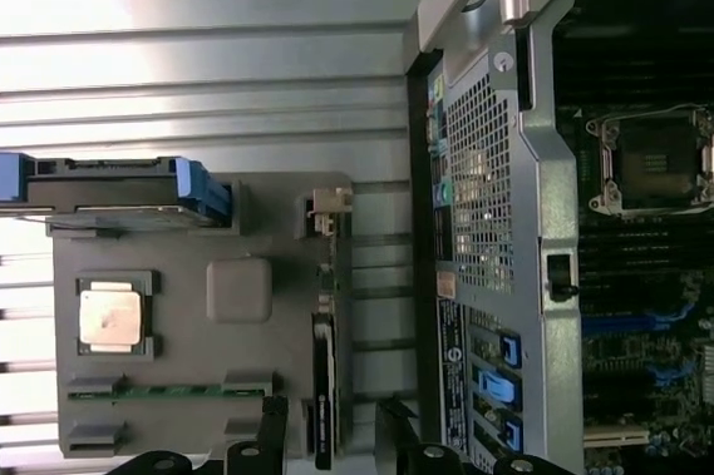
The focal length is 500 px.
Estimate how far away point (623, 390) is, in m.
0.361
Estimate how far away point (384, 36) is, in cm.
36.8
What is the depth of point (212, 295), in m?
0.225
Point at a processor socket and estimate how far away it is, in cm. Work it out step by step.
Location: (656, 154)
Edges: (649, 112), (654, 215)
Size in the image = √((654 − 649)² + (215 − 112)²) = 103 px
True size ≈ 7.5 cm
Depth = focal length × true size / size in the image = 500 × 7.5 / 103 = 36.4 cm
